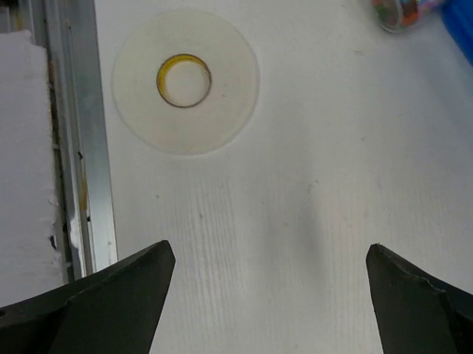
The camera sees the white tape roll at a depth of 0.284 m.
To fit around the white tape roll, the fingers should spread 0.112 m.
